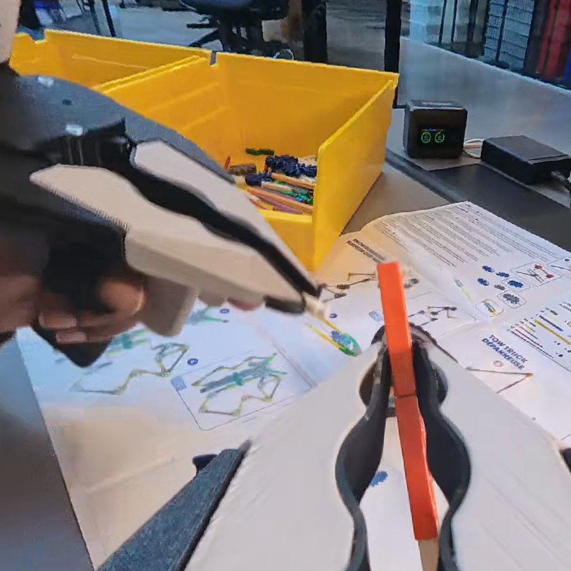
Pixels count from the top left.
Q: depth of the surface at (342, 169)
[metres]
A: I'd estimate 0.45 metres.
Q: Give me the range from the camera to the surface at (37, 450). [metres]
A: Approximately 0.30 metres.
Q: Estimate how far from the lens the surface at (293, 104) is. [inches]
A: It's 26 inches away.
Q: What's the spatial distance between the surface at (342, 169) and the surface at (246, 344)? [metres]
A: I'd say 0.18 metres.
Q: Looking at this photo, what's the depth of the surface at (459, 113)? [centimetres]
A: 67 centimetres, roughly.
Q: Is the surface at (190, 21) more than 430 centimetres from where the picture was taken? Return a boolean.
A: true
